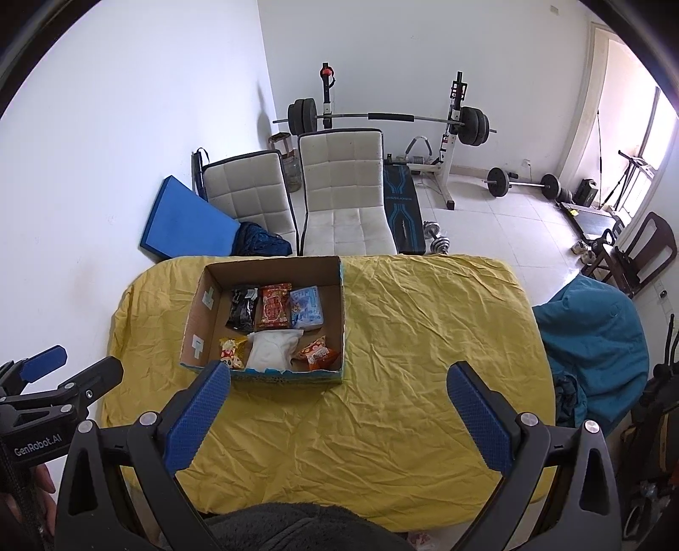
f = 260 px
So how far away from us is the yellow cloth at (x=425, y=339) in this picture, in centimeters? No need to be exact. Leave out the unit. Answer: 57
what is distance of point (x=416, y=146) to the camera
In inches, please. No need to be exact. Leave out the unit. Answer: 78
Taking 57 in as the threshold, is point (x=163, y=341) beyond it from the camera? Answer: nope
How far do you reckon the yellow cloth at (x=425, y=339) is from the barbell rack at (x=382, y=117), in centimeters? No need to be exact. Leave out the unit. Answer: 171
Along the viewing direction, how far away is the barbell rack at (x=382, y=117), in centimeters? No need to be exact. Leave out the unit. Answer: 160
